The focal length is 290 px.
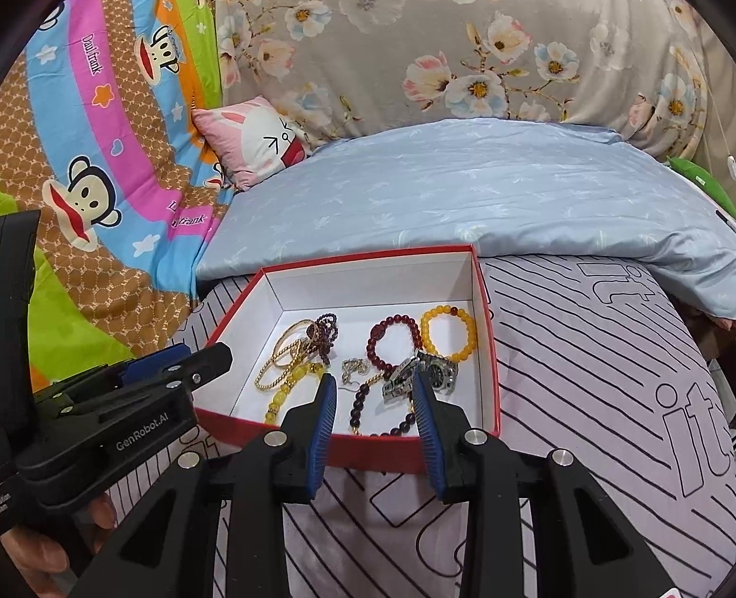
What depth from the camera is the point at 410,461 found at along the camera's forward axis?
154mm

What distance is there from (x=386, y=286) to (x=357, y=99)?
3.055 ft

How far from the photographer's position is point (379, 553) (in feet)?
0.436

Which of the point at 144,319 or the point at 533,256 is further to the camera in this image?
the point at 144,319

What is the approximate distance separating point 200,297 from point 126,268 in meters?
0.167

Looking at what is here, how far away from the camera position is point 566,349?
0.695 ft

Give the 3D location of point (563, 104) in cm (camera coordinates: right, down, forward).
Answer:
(69.5, -71.2, 70.5)

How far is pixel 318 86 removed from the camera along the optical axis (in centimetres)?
86.3

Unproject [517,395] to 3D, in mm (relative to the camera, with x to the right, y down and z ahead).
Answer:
(115, 73, 196)

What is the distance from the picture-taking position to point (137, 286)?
1.305ft

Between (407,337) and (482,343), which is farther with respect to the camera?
(407,337)

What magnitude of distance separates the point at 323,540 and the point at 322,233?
0.378 metres

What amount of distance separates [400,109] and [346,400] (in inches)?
40.82

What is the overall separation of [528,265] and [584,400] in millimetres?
185

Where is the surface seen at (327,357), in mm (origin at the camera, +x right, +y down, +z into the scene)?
(-38, 55, 275)

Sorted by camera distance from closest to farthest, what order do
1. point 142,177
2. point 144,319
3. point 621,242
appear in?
point 621,242
point 144,319
point 142,177

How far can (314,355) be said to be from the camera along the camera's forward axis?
28.2cm

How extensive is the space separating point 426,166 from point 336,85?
60.4cm

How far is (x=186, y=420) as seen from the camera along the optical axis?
92mm

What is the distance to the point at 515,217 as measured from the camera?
0.341m

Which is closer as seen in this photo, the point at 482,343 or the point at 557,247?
the point at 482,343

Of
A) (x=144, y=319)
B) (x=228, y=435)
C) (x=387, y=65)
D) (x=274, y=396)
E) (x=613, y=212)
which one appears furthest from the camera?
(x=387, y=65)

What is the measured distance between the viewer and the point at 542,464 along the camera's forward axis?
0.064 m
